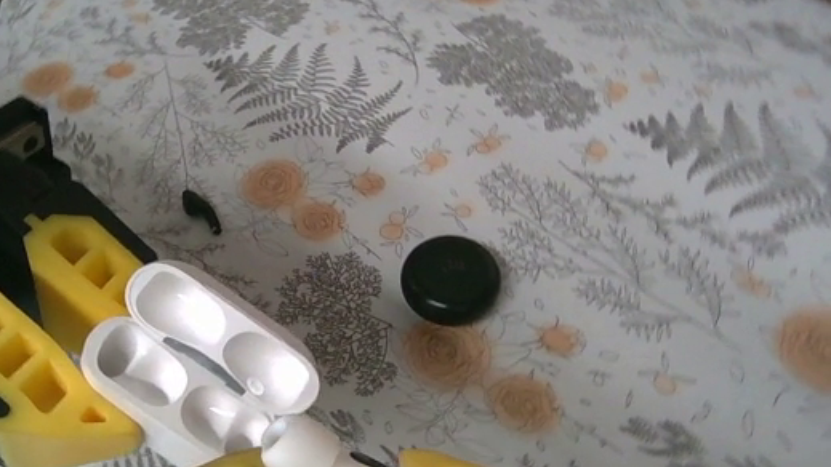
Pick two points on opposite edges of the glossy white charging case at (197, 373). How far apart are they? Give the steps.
Actual size: about 4.6 cm
Edges: (149, 440), (248, 304)
Size in pixels = sqrt((248 - 149)^2 + (440 - 304)^2) = 168 px
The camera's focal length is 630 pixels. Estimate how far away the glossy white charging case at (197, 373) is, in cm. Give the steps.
Distance = focal length * actual size / size in pixels = 630 * 4.6 / 168 = 17.2 cm
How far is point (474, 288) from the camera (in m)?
0.298
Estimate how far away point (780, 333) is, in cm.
29.0
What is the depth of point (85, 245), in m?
0.187
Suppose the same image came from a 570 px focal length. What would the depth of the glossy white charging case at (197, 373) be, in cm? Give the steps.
Distance = focal length * actual size / size in pixels = 570 * 4.6 / 168 = 15.6 cm
